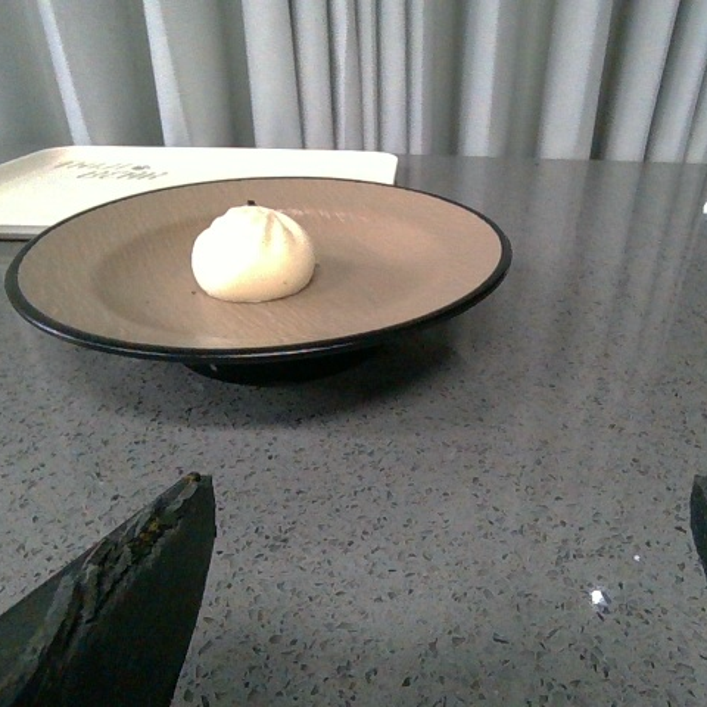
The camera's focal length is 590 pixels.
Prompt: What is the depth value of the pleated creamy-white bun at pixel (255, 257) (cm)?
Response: 26.5 cm

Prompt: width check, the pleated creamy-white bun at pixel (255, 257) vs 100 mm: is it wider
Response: no

